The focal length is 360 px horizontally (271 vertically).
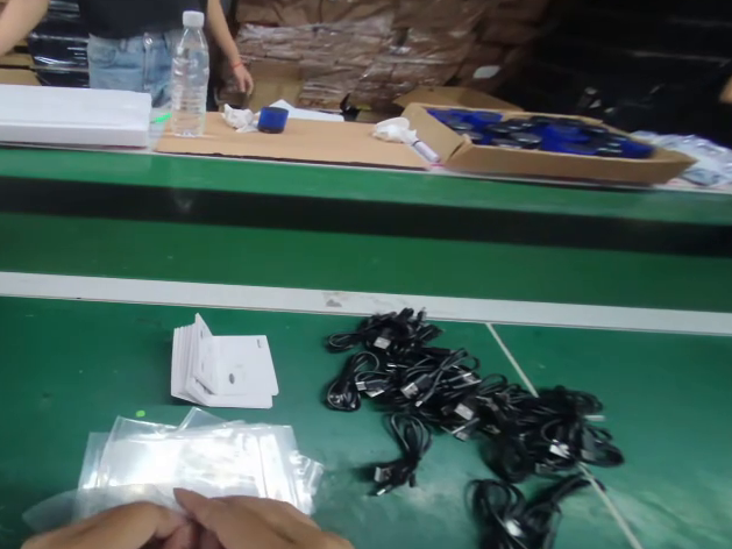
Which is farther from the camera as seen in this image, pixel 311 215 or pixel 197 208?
pixel 311 215

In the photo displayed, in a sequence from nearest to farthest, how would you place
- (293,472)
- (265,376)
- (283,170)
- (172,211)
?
(293,472)
(265,376)
(172,211)
(283,170)

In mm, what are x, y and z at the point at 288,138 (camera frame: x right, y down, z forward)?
(-154, -376, 785)

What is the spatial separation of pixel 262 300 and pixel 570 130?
3.066 feet

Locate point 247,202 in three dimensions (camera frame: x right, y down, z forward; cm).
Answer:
(-18.7, -16.4, 60.1)

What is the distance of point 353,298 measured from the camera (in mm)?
435

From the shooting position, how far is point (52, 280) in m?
0.29

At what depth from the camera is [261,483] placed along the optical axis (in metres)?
0.24

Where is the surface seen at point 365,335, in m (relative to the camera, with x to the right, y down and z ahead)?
(-0.001, 0.079, 0.385)

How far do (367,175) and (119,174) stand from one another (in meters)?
0.44

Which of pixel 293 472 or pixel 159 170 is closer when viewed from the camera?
pixel 293 472

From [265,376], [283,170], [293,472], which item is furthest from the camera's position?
[283,170]

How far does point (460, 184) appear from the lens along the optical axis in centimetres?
81.4

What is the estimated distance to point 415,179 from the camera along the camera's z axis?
777 mm

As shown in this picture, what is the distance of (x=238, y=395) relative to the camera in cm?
27.8

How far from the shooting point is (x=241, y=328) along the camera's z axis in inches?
13.27

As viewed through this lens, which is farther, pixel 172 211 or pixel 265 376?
pixel 172 211

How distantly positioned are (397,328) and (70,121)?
2.192 feet

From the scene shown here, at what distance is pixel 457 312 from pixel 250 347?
233 mm

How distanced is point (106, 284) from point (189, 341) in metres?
0.15

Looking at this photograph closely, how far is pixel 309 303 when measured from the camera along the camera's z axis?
15.92 inches

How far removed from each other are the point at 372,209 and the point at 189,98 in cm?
40.5

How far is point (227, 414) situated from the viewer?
0.27 m
